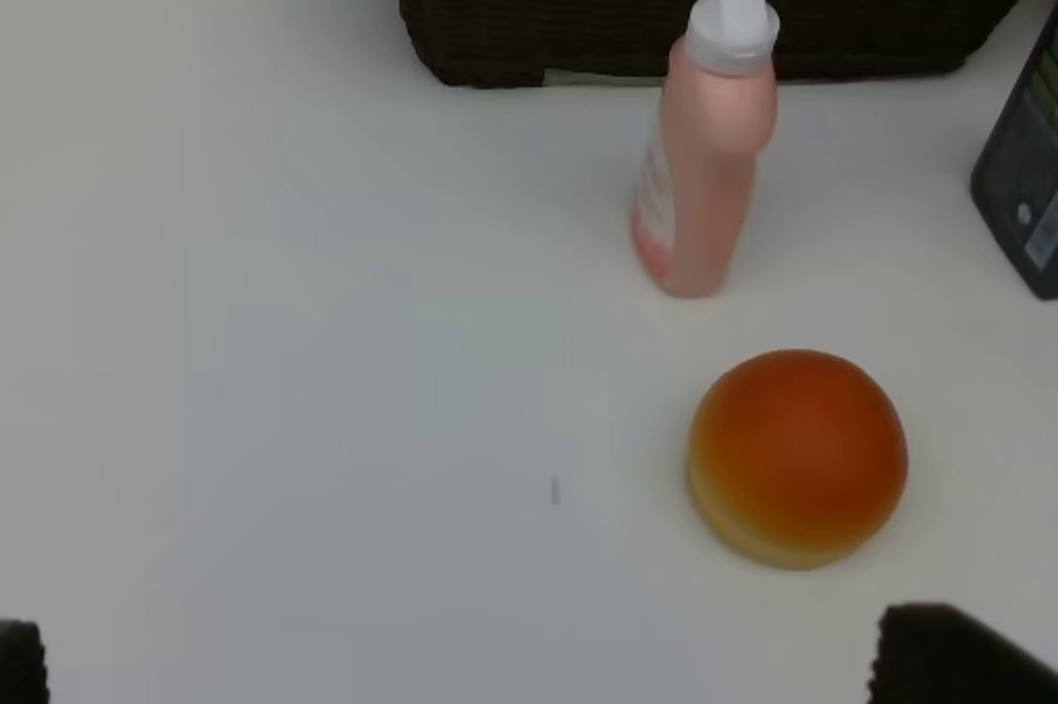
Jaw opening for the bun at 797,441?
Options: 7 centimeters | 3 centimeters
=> 7 centimeters
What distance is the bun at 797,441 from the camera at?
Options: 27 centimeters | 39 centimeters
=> 39 centimeters
